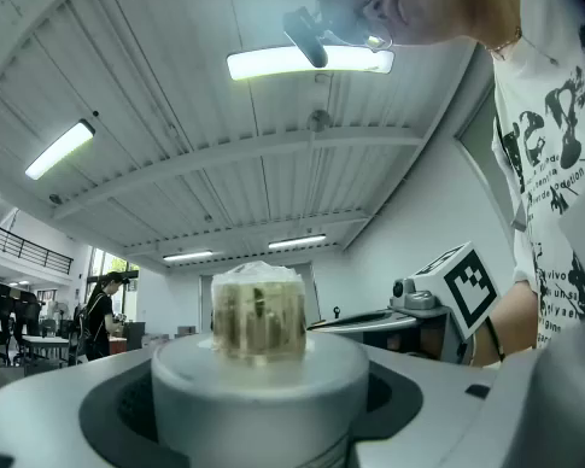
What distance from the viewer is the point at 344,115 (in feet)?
6.453

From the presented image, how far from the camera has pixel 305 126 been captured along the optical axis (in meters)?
2.003

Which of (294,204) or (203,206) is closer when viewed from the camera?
(203,206)

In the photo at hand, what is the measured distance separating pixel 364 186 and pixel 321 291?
10.821ft

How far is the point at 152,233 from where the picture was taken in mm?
3263

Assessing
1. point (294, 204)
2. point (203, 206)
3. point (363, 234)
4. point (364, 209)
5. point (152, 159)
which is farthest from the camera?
point (363, 234)

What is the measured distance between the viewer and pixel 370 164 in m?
2.789

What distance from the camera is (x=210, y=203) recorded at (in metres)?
2.883

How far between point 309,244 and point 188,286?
403.3cm

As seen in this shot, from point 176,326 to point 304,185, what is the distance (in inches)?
213.01

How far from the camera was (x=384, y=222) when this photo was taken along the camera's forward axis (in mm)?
4107

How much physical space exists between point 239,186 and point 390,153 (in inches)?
91.88

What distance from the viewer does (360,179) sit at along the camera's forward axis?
3.070m

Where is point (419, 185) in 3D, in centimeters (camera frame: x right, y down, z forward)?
(224.0, -88.1, 300.1)

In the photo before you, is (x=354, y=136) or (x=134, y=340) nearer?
(x=354, y=136)

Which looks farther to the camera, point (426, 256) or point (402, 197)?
point (402, 197)

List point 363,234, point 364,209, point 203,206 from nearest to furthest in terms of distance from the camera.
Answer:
point 203,206 < point 364,209 < point 363,234

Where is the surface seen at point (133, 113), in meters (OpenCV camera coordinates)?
(-1.503, -1.276, 1.246)

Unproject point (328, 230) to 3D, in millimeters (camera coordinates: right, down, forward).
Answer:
(937, -84, 4793)

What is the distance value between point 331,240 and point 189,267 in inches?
179.05

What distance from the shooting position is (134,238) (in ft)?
10.647

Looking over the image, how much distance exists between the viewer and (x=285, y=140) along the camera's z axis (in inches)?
77.94

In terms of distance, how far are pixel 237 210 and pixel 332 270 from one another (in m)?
3.615
